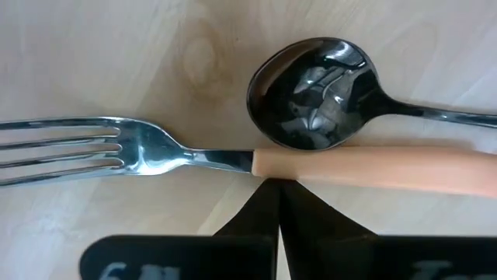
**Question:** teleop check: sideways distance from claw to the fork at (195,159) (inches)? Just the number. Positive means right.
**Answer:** -1.2

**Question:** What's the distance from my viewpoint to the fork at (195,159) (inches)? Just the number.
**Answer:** 3.8

